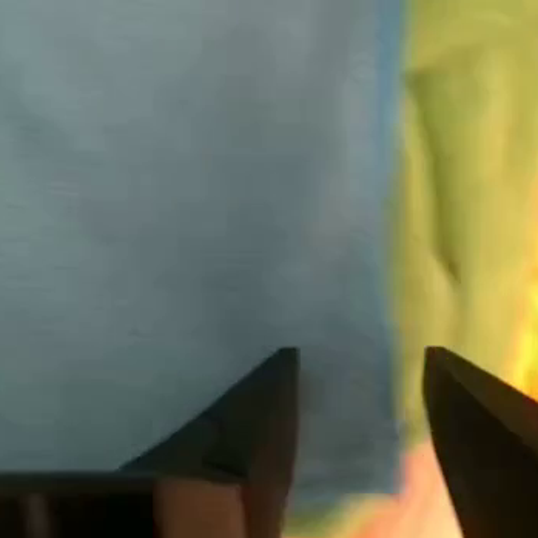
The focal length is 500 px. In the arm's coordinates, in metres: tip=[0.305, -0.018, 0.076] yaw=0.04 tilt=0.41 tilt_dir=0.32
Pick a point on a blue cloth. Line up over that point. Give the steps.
Blue cloth: at (111, 159)
Spot straight below the gripper: (334, 337)
Offset right in the image ≈ -0.047 m
Offset up in the image ≈ 0.044 m
Image right, in the arm's axes = (cos(yaw), sin(yaw)) = (cos(0.04), sin(0.04)) = (0.999, 0.040)
Image up, in the arm's axes = (-sin(yaw), cos(yaw)) = (-0.040, 0.999)
Move = offset right · image right + offset up · image up = -0.047 · (0.999, 0.040) + 0.044 · (-0.040, 0.999) = (-0.049, 0.042) m
New position = tip + move = (0.305, -0.018) + (-0.049, 0.042) = (0.256, 0.024) m
Distance to move = √((-0.049)² + 0.042²) = 0.065 m
Lined up before the move (within 0.02 m)? 0.065 ≥ 0.02, so no
